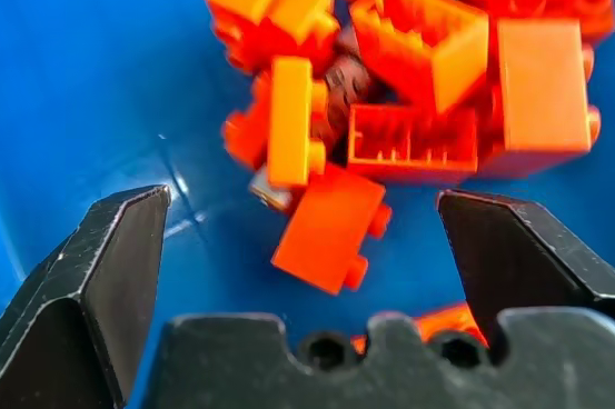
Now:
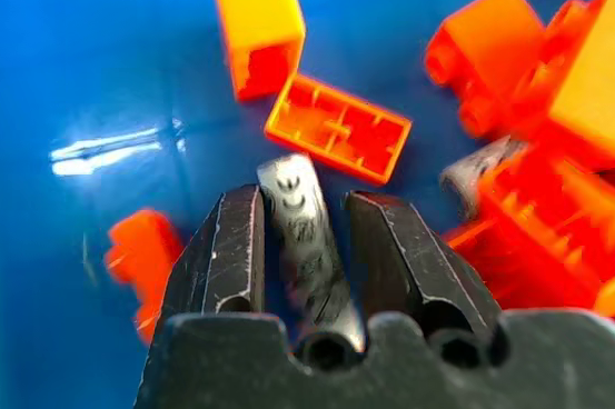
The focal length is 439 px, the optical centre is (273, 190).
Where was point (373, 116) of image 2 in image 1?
moved
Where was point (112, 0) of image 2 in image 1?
out of view
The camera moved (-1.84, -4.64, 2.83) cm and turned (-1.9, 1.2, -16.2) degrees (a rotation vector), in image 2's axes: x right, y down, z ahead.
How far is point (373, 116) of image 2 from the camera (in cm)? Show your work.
Match in image 1: it moved, so can't triangulate
Depth ≈ 10.1 cm
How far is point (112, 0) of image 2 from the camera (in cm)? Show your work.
Match in image 1: out of view, so can't triangulate
Depth ≈ 11.7 cm
